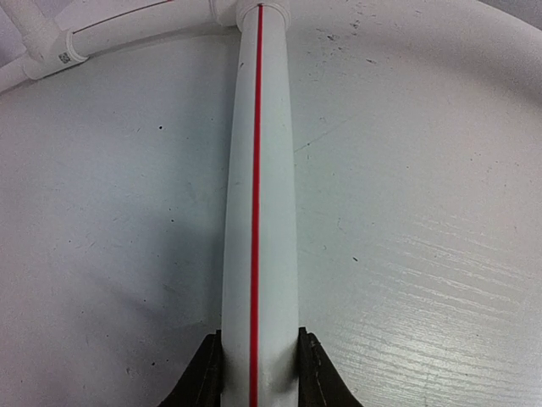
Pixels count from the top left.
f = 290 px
Q1. camera to the point at <262, 38> distance pls
Give it in m.
A1. 0.139 meters

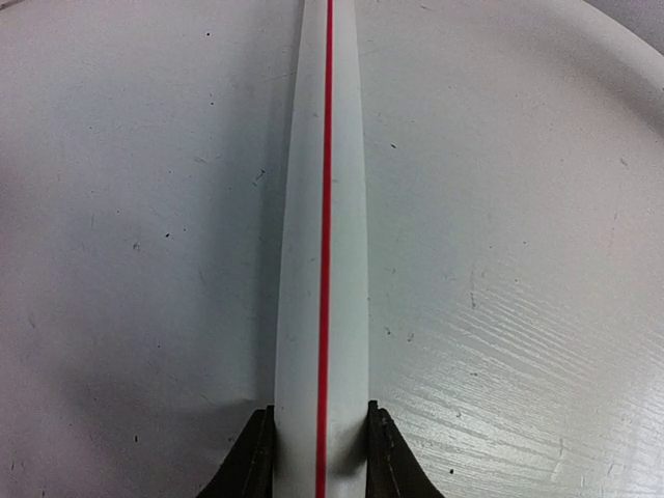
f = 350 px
Q2. camera to the point at <479, 270> distance pls
Give it in m.
A2. 0.117 meters

